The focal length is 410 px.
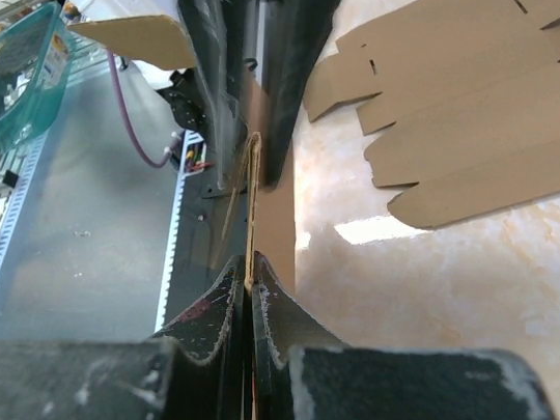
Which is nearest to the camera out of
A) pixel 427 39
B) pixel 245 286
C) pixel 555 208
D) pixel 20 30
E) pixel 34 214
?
pixel 245 286

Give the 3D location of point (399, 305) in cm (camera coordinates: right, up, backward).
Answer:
(11.6, -9.3, -40.1)

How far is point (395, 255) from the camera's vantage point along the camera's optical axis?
424 millimetres

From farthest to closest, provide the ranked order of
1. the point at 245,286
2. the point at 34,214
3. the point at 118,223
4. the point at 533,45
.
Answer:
the point at 34,214 → the point at 118,223 → the point at 533,45 → the point at 245,286

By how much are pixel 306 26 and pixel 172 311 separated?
441 mm

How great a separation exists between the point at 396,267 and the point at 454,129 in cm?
16.7

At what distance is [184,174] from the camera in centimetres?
58.9

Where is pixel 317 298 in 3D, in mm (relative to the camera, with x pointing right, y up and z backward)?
(40, -94, -435)

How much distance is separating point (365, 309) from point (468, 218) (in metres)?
0.137

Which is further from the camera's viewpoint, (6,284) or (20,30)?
(20,30)

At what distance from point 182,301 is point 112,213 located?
211 millimetres

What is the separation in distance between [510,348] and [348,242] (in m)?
0.177

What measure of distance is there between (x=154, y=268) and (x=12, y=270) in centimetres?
29.0

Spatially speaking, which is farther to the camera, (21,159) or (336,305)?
(21,159)

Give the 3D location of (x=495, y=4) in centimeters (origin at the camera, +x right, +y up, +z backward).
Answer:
(26.2, 25.1, -50.3)

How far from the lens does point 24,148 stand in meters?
0.790

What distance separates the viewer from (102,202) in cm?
63.0

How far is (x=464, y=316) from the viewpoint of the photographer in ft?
1.232

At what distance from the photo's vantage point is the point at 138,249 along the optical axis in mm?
556

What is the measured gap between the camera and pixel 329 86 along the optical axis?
0.543 m

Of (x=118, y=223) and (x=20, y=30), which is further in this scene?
(x=20, y=30)

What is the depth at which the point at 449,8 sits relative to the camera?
1.740ft

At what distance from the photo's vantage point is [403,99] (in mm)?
495
